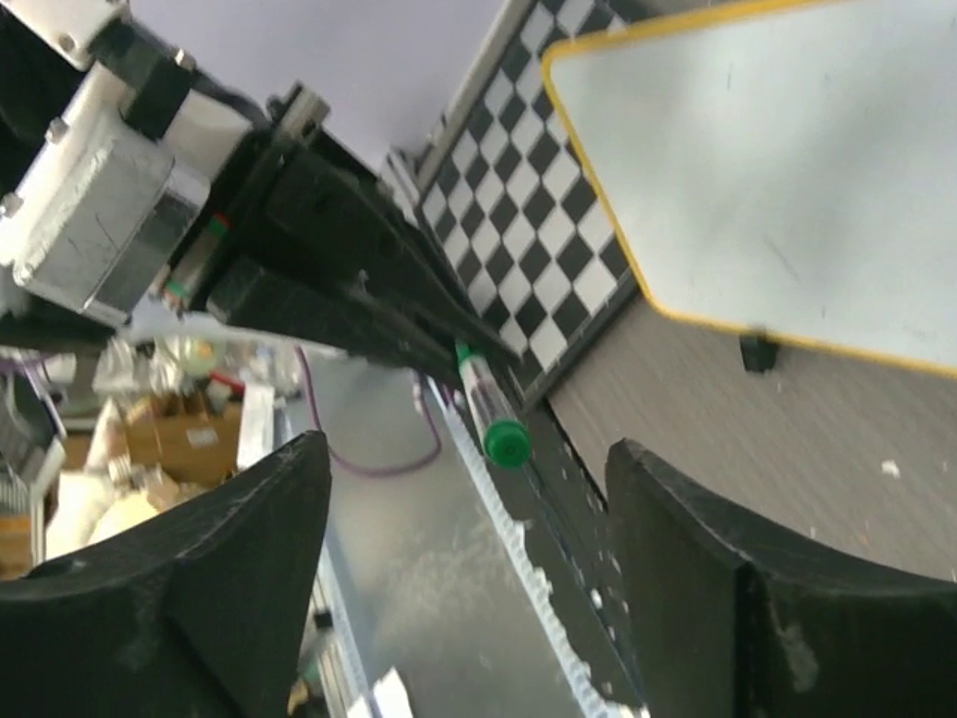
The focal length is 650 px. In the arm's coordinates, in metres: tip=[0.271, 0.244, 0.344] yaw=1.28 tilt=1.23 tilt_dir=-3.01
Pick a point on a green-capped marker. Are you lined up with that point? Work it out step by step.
Green-capped marker: pixel (504, 434)
Going straight down, the gripper lands at: (920, 459)
Offset right in the image ≈ -0.014 m
Offset up in the image ≈ 0.004 m
Image right, in the arm's axes = (cos(yaw), sin(yaw)) = (cos(1.28), sin(1.28)) = (0.287, 0.958)
Image up, in the arm's axes = (-sin(yaw), cos(yaw)) = (-0.958, 0.287)
Move = offset right × image right + offset up × image up = -0.014 × (0.287, 0.958) + 0.004 × (-0.958, 0.287) = (-0.008, -0.012) m
Target = tip + move = (0.271, 0.244) + (-0.008, -0.012) = (0.263, 0.232) m
Distance to move = √((-0.008)² + (-0.012)²) = 0.014 m
Lined up (within 0.02 m)? 0.014 < 0.02, so yes
